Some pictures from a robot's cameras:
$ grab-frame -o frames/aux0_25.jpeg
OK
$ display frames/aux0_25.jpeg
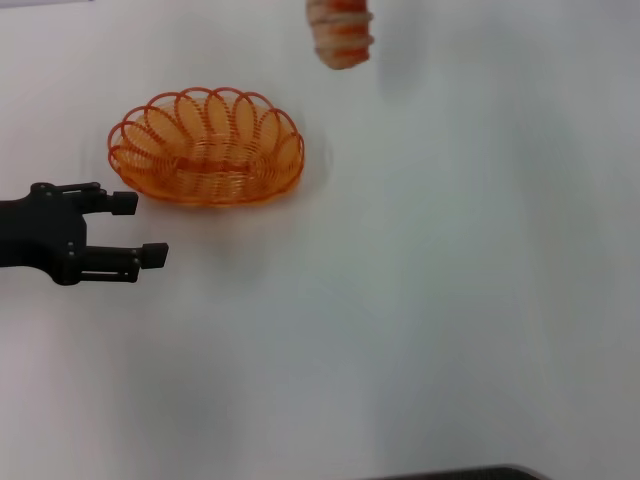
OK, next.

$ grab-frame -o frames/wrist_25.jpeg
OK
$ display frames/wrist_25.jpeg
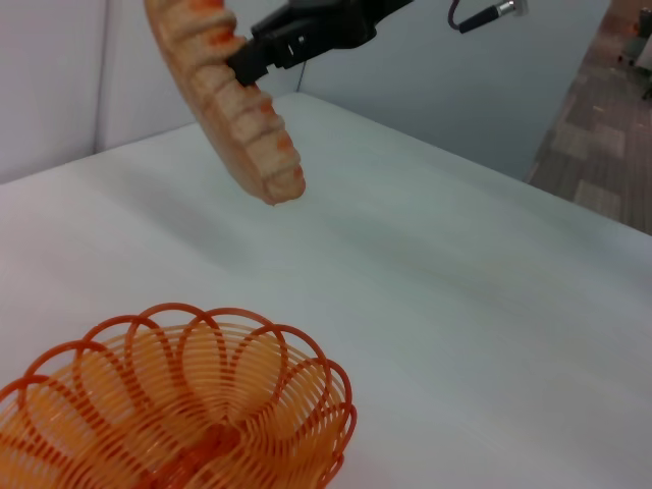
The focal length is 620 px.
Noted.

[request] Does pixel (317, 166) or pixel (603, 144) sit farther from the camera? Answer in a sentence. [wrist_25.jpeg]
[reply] Pixel (603, 144) is further away.
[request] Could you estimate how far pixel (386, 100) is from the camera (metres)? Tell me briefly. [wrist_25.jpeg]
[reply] Estimated at 0.843 m.
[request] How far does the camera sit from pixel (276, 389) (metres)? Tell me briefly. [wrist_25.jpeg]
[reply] Around 0.336 m.
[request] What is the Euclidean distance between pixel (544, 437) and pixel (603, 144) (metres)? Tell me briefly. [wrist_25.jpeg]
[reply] roughly 3.394 m
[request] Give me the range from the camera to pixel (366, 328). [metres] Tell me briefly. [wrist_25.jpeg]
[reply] About 0.435 m.
